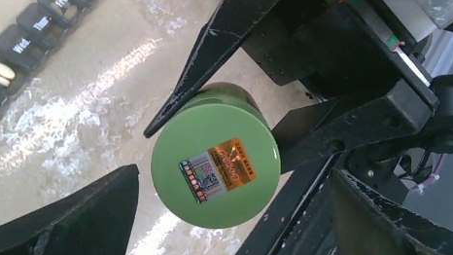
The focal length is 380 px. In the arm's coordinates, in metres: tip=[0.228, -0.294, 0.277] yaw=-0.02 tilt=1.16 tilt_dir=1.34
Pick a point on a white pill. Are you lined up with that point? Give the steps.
White pill: pixel (4, 69)
Spot straight below the gripper: (232, 173)
Error right in the image ≈ -0.118 m
Error up in the image ≈ 0.111 m
Image right, in the arm's axes = (cos(yaw), sin(yaw)) = (cos(-0.02), sin(-0.02)) = (1.000, -0.020)
Image up, in the arm's axes = (-sin(yaw), cos(yaw)) = (0.020, 1.000)
Move = error right × image right + error up × image up = -0.118 × (1.000, -0.020) + 0.111 × (0.020, 1.000) = (-0.116, 0.113) m
New position = tip + move = (0.228, -0.294) + (-0.116, 0.113) = (0.112, -0.181) m
Distance to move = √((-0.116)² + 0.113²) = 0.162 m
Lined up (within 0.02 m)? 0.162 ≥ 0.02, so no
